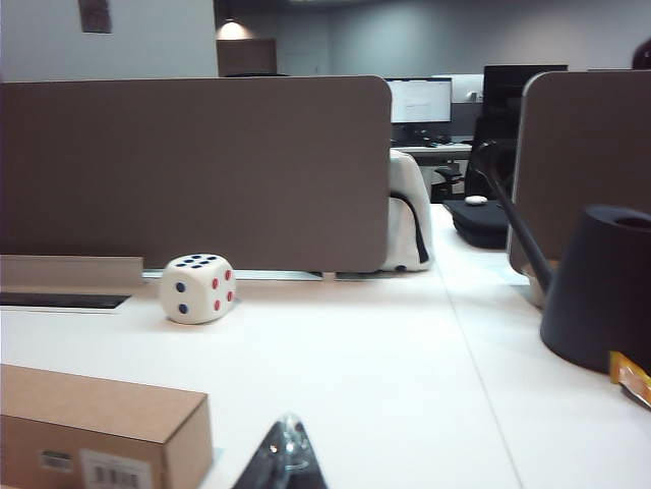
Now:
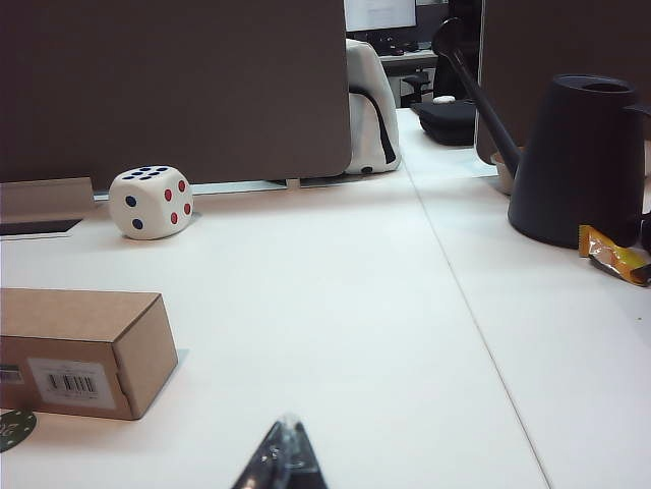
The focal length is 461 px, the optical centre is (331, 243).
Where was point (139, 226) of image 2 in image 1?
[184, 311]
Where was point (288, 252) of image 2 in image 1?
[322, 350]
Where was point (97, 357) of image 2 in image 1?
[146, 455]
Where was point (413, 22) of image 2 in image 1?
[447, 118]
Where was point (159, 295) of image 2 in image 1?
[205, 396]
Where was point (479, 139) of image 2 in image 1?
[512, 251]
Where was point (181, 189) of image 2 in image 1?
[227, 278]
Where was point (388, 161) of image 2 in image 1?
[421, 261]
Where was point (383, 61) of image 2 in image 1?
[417, 153]
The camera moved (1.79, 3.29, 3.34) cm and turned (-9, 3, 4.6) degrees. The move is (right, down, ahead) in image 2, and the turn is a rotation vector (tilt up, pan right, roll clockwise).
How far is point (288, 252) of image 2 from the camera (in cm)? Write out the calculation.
Match in image 1: (322, 350)
Lens distortion: small
With the camera's turn undone = (322, 350) rotated by (9, -3, -4.6) degrees = (304, 277)
Parallax in y = 277 - 252 = 25 px
Pixels from centre = 277 - 243 = 34 px
Depth = (focal length * move down - pixels from centre * move ahead) / parallax = (461 * 3.29 - 34 * 3.34) / 25 = (1516.69 - 113.56) / 25 = 1403.13 / 25 = 56.1 cm
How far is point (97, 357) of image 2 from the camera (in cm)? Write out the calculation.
Match in image 1: (146, 455)
Lens distortion: small
With the camera's turn undone = (146, 455) rotated by (9, -3, -4.6) degrees = (144, 390)
Parallax in x = 144 - 97 = 47 px
Pixels from centre = 144 - 331 = -187 px
Depth = (focal length * move right - pixels from centre * move ahead) / parallax = (461 * 1.79 - (-187) * 3.34) / 47 = (825.19 - (-624.58)) / 47 = 1449.77 / 47 = 30.8 cm
